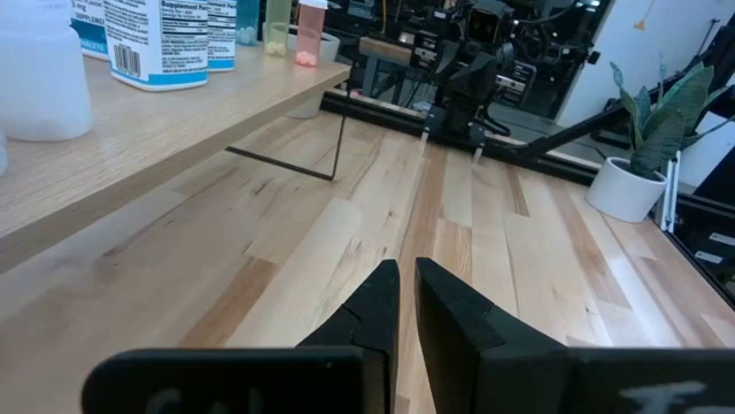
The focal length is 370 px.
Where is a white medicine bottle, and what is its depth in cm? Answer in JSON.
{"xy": [44, 96], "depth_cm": 14.0}
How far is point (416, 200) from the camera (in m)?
0.504
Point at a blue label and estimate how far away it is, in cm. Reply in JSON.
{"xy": [90, 32], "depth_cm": 24.1}
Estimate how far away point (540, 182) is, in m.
0.677
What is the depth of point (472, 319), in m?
0.069
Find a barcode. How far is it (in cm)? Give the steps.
Position in the image: (126, 56)
Endpoints: (126, 44), (128, 74)
Size in the image = √((128 − 126)² + (74 − 44)²) = 30 px
True size ≈ 1.6 cm
Distance = focal length × true size / size in the image = 370 × 1.6 / 30 = 19.7 cm
